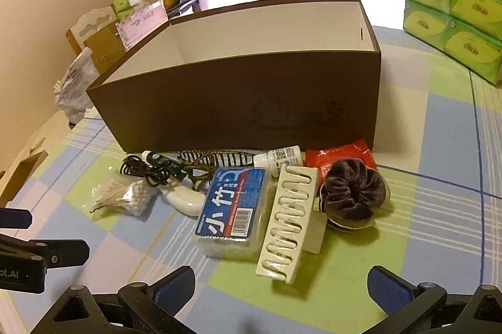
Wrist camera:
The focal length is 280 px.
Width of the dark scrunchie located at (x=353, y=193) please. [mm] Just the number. 51
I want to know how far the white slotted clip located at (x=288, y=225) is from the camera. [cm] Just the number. 19.2
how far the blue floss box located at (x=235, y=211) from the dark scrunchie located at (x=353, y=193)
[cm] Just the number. 9.9
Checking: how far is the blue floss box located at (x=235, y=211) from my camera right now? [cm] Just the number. 22.5
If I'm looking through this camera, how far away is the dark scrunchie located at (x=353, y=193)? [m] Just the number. 0.222
